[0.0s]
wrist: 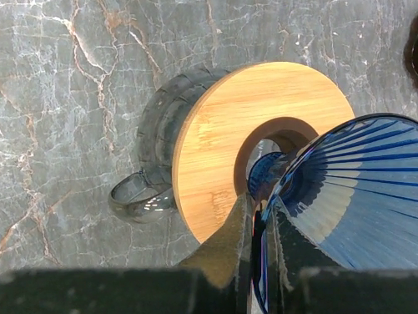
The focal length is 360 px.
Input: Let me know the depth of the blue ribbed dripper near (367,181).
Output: roughly 15.8 cm
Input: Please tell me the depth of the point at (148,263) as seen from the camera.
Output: roughly 29.9 cm
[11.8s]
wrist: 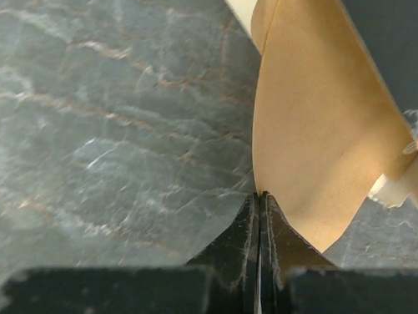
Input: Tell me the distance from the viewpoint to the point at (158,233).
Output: roughly 15.0 cm
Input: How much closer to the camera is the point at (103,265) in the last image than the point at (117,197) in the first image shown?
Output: 13.2 cm
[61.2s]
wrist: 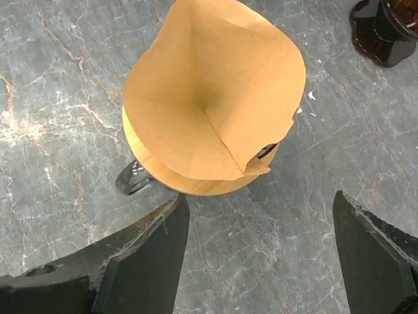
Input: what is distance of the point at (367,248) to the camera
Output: roughly 9.6 cm
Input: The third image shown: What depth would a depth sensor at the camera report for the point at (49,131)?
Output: roughly 35.9 cm
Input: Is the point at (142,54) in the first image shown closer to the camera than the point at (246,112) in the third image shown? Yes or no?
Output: no
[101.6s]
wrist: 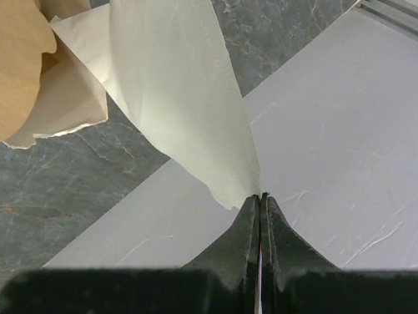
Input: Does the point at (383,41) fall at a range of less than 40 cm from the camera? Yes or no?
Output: no
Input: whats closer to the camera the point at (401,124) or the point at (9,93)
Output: the point at (9,93)
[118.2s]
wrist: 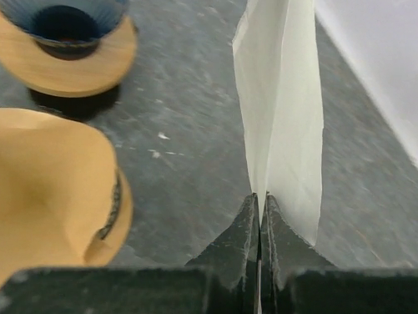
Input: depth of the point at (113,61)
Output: roughly 35.2 cm
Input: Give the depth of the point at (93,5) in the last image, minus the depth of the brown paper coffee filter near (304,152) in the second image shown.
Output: 18.8 cm
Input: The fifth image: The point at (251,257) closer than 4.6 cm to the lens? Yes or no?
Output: no
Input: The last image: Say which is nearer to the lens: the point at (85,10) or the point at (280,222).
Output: the point at (280,222)
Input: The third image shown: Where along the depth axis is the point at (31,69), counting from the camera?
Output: roughly 36.6 cm
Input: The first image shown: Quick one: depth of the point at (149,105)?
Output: roughly 27.6 cm
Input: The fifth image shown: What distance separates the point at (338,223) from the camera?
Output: roughly 48.5 cm
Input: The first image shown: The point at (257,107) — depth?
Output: roughly 18.8 cm
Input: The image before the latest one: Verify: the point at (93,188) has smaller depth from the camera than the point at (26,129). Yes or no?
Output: no
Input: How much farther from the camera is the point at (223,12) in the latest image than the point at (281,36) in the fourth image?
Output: 9.0 cm
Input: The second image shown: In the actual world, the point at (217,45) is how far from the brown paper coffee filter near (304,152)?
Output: roughly 5.9 cm
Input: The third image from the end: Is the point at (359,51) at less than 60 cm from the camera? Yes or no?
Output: yes
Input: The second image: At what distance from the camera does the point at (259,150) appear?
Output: roughly 15.3 cm
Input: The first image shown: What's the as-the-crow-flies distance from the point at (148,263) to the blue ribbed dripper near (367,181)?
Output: roughly 20.0 cm
